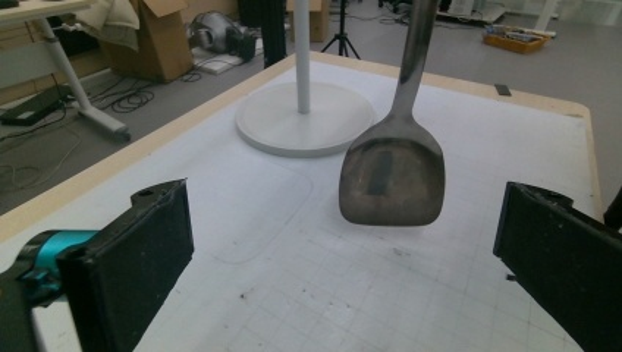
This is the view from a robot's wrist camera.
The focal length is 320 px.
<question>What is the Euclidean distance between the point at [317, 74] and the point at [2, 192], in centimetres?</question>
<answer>~149.3 cm</answer>
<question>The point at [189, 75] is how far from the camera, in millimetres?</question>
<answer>~2190 mm</answer>
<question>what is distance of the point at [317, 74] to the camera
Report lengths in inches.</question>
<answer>~24.5 in</answer>
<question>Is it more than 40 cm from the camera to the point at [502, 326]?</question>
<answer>no</answer>
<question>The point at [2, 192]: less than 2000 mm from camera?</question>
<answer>yes</answer>
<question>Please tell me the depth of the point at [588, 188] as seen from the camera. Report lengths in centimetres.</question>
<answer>~36.7 cm</answer>
